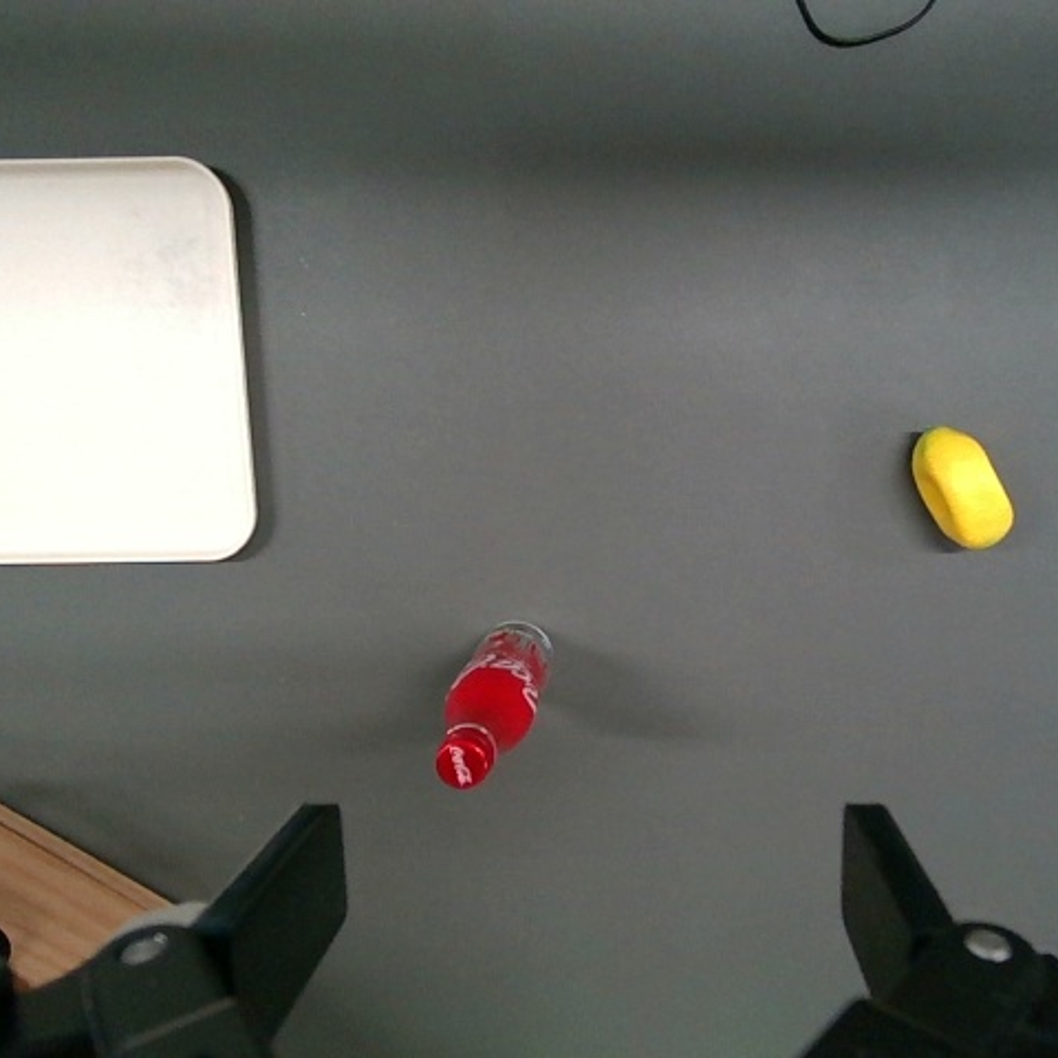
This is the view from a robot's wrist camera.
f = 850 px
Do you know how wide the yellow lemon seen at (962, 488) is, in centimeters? 5.3 centimeters
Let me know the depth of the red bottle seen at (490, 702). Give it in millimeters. 477 millimeters
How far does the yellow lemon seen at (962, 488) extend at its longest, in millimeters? 87 millimeters
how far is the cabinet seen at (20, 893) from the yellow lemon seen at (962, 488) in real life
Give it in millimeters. 686 millimeters
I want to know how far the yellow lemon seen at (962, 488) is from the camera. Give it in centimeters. 54.4 centimeters
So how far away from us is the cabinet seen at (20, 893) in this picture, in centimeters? 57.2 centimeters
